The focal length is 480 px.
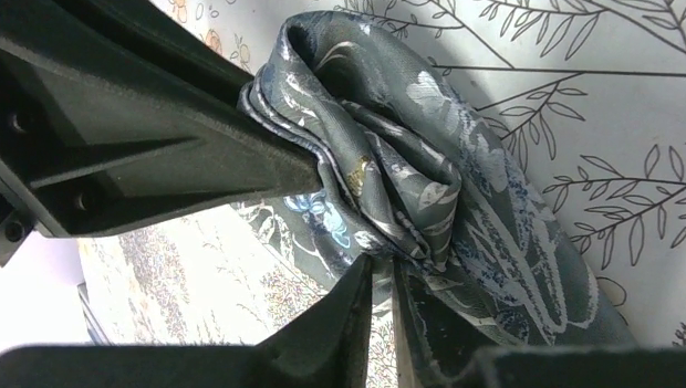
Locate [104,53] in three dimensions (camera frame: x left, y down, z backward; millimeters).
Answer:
(60, -35, -127)

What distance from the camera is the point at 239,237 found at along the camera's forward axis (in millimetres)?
252

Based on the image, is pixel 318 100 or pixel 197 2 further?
pixel 197 2

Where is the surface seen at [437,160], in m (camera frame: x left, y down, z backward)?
(-0.025, -0.009, -0.125)

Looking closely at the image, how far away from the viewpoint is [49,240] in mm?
658

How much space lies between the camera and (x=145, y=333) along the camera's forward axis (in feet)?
1.51

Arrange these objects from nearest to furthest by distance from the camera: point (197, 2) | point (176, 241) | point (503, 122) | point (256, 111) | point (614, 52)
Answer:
point (614, 52), point (503, 122), point (256, 111), point (197, 2), point (176, 241)

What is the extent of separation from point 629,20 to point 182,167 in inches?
4.79

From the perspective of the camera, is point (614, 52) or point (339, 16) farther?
point (339, 16)

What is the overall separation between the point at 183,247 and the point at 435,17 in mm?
247

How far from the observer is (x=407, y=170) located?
12.4 cm

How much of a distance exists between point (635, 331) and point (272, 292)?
0.17 metres

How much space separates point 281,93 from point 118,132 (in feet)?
0.15

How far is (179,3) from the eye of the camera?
0.24 metres

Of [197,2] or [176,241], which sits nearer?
[197,2]

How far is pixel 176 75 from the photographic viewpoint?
146 mm

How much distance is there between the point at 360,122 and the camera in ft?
0.44

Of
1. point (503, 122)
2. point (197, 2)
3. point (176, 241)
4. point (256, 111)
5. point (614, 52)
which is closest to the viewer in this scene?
point (614, 52)

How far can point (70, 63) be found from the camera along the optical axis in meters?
0.12

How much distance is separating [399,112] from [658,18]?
0.07 metres

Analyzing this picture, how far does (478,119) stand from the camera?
119mm

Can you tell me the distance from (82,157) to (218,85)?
4.3cm

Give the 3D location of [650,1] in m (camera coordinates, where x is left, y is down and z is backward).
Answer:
(-0.059, -0.037, -0.087)
